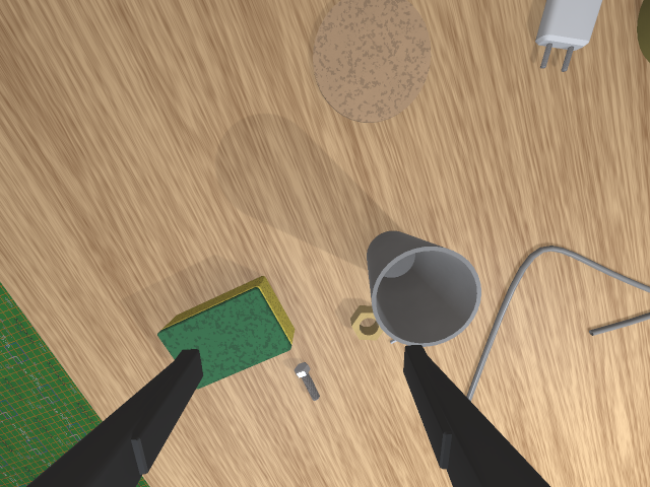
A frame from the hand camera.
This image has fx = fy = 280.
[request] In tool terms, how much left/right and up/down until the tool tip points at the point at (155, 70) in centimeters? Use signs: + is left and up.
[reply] (14.3, 15.7)
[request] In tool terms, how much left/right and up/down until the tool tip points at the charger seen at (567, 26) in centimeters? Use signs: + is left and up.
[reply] (-20.9, 18.5)
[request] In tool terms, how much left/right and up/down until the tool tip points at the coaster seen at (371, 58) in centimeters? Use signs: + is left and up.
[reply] (-5.0, 16.6)
